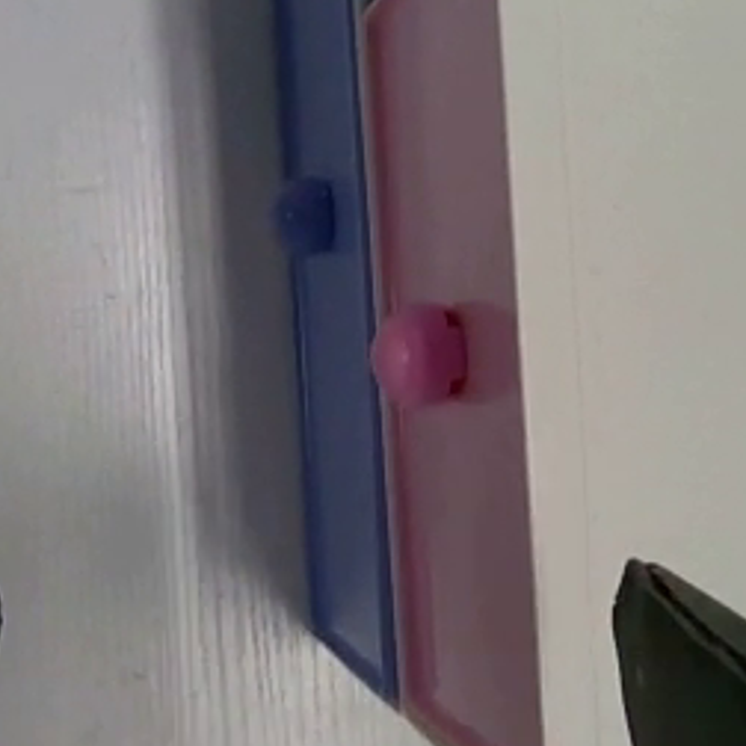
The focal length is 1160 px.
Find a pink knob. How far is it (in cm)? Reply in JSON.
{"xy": [421, 365], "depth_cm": 20.6}
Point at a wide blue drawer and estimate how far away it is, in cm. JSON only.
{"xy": [324, 202], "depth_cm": 28.1}
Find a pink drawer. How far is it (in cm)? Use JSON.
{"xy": [433, 57], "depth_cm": 21.0}
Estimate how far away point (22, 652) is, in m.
0.314
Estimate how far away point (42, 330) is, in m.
0.313
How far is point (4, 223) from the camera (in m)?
0.309
